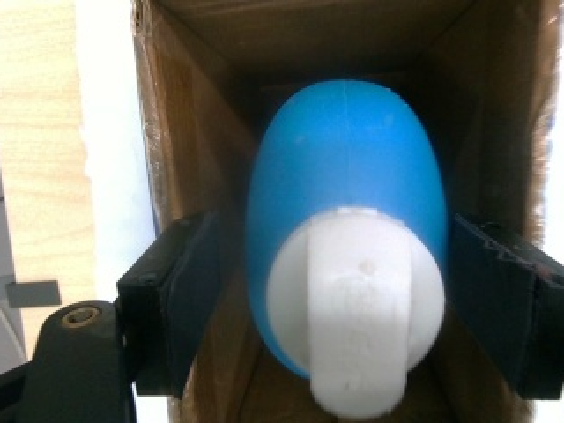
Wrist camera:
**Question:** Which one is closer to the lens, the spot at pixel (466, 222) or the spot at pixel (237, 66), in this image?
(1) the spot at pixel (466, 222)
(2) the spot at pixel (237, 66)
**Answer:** (1) the spot at pixel (466, 222)

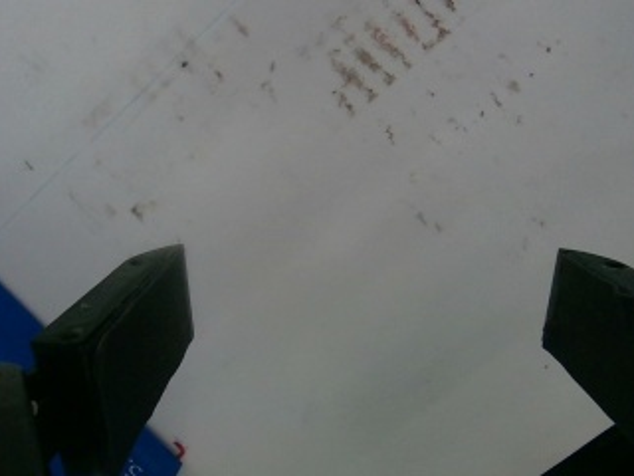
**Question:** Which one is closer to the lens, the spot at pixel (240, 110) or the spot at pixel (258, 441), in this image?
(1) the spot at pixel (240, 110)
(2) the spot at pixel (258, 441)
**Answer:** (1) the spot at pixel (240, 110)

